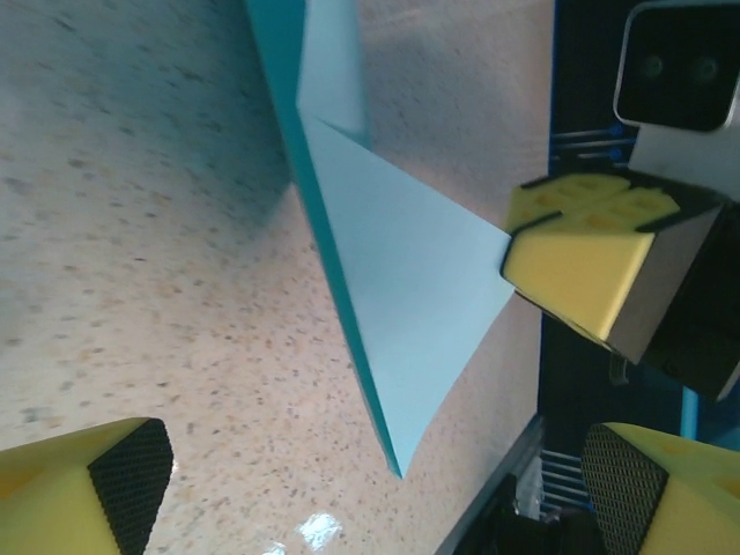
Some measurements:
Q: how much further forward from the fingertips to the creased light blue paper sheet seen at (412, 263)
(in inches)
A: 1.7 in
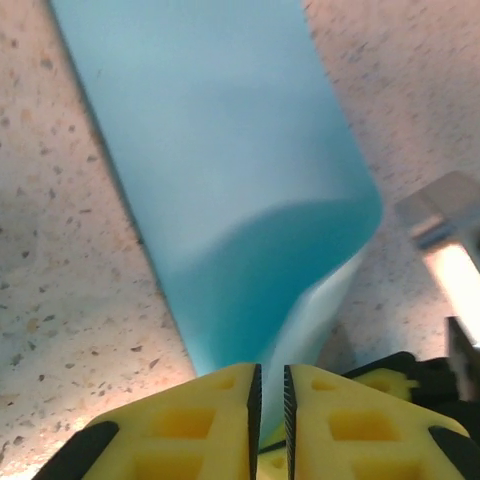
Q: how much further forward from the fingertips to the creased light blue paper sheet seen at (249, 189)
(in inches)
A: 2.7 in
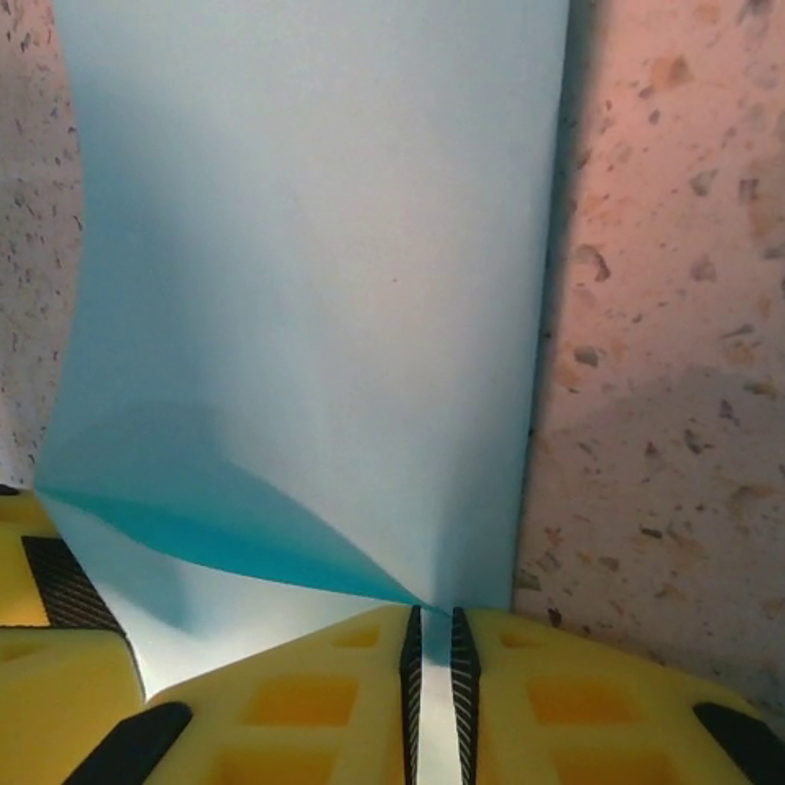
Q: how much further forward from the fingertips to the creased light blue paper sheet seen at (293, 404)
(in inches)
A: 0.8 in
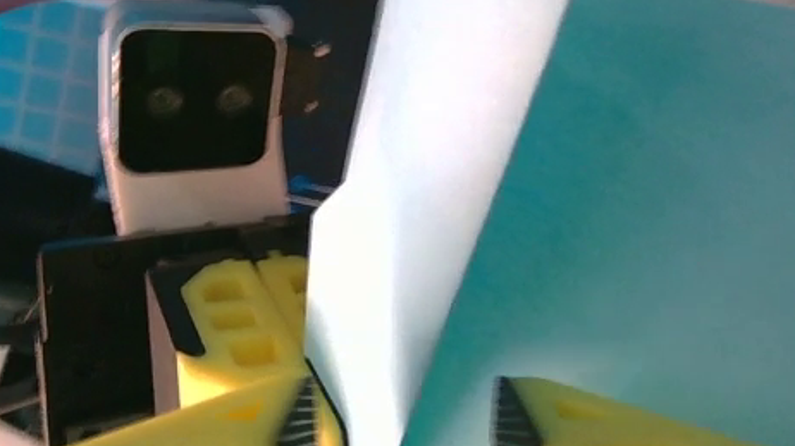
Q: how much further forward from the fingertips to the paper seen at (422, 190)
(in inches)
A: 0.8 in
